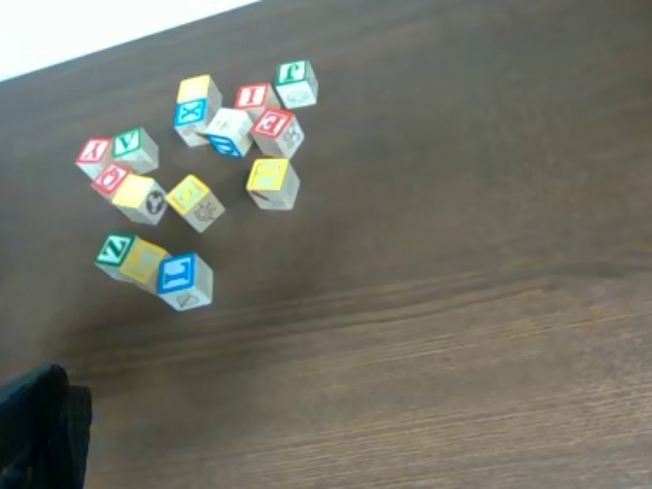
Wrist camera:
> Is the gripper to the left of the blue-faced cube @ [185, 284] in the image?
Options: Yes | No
No
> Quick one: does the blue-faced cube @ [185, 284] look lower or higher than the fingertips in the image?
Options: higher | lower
higher
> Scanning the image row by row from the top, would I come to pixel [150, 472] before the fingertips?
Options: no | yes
no
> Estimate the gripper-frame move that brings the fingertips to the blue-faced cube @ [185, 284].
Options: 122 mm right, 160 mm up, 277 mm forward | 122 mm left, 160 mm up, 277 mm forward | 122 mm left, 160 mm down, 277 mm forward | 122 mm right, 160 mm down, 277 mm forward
122 mm left, 160 mm down, 277 mm forward
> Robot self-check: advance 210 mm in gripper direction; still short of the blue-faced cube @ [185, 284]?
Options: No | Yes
Yes
